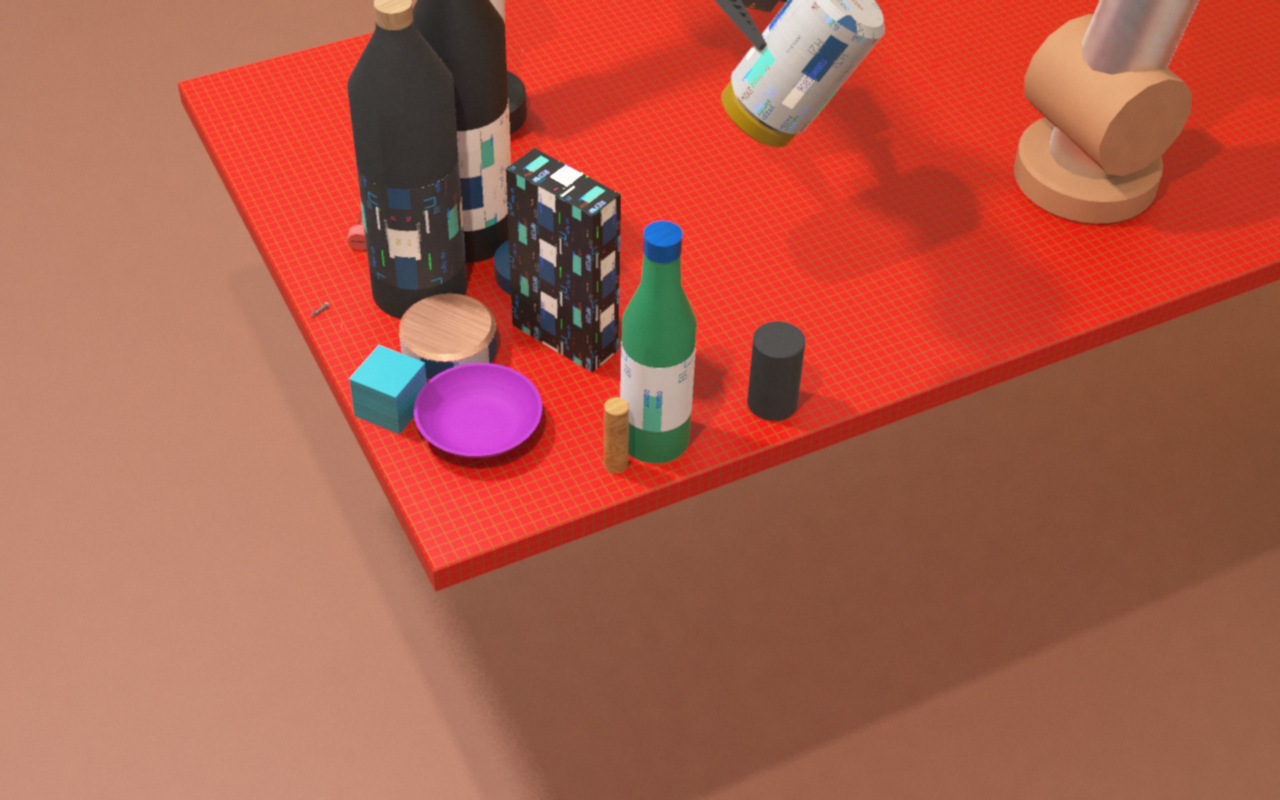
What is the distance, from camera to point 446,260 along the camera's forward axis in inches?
61.60

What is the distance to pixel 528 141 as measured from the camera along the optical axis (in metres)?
1.786

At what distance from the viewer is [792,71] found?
131.8cm

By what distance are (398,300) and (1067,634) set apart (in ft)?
3.903

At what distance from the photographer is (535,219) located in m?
1.483

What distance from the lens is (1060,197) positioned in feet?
5.585

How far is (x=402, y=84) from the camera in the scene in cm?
142.6

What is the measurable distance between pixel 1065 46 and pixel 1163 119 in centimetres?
11.5

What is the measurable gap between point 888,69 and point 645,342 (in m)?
0.639

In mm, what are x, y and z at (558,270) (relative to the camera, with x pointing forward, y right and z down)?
(1504, -70, -111)

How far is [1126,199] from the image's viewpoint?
1694 mm

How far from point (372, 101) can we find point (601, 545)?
1.133 metres

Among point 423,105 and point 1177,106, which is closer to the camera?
point 423,105

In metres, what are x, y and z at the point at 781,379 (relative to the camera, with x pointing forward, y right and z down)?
(1.487, 0.120, -0.017)

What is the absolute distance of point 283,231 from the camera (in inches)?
66.25

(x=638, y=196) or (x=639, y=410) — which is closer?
(x=639, y=410)

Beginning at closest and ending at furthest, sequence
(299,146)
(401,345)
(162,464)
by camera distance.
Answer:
(401,345)
(299,146)
(162,464)

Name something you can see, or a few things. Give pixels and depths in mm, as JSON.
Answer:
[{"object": "jar", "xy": [800, 66], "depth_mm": 1314}, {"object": "bottle", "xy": [659, 351], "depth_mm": 1392}]
